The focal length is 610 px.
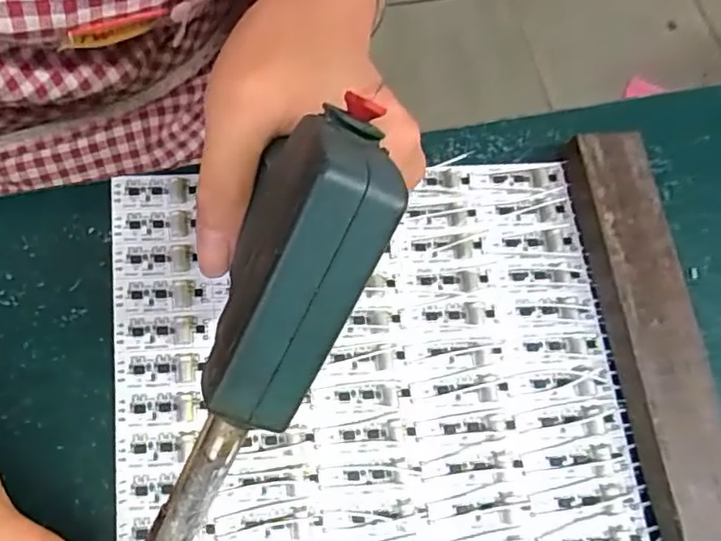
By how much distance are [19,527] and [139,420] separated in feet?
0.27

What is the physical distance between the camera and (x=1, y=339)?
0.832 feet

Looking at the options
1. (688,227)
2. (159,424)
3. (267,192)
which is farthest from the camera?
(688,227)

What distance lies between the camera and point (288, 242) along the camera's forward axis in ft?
0.52

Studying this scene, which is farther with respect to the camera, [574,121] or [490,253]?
[574,121]

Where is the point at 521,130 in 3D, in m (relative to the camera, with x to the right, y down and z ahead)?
(0.082, -0.071, 0.361)

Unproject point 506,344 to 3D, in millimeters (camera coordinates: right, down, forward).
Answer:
(67, 38, 308)

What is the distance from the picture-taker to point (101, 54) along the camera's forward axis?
292 mm

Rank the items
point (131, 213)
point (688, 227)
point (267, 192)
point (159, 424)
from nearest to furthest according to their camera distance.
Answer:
1. point (267, 192)
2. point (159, 424)
3. point (131, 213)
4. point (688, 227)

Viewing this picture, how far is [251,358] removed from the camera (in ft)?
0.55

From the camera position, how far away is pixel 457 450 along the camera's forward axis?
27.9 cm

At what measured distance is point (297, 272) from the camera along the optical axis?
16.1cm

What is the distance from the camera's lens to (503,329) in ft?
1.02

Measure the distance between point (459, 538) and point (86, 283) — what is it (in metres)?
0.20

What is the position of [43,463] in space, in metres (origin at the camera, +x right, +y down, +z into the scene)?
(-0.137, 0.083, 0.237)

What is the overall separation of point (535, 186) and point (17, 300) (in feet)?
0.87

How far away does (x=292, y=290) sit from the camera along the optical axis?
0.16m

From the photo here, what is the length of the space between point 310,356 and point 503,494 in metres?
0.15

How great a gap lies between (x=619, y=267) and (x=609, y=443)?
0.08 meters

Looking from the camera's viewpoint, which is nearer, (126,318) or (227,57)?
(227,57)

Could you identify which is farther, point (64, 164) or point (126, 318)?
point (64, 164)

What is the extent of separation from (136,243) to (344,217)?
0.528 feet

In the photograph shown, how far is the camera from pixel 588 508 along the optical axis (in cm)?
28.0
